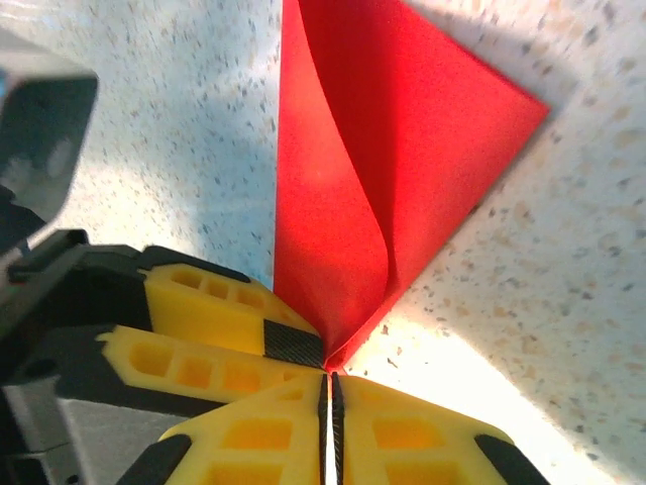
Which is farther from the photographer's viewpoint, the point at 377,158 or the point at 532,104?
the point at 377,158

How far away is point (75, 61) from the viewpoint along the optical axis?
0.921 feet

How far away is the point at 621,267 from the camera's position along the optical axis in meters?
0.074

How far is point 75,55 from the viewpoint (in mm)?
278

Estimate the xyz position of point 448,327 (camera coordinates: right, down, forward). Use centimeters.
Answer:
(3.2, 2.1, 10.3)

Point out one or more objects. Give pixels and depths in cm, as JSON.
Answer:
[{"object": "sheet", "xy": [404, 132], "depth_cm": 9.8}]

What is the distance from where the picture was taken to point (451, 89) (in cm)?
8.8

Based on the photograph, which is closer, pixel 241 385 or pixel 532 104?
pixel 532 104

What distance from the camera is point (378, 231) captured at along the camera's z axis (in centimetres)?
11.0

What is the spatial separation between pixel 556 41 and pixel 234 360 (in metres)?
0.103

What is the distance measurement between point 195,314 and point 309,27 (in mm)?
94

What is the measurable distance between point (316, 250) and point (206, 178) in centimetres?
7.7

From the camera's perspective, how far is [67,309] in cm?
11.4

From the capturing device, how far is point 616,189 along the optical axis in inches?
2.86

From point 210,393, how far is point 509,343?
72 millimetres

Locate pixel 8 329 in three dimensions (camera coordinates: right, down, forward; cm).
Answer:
(-7.4, 2.0, 9.2)

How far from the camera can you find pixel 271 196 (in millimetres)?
146
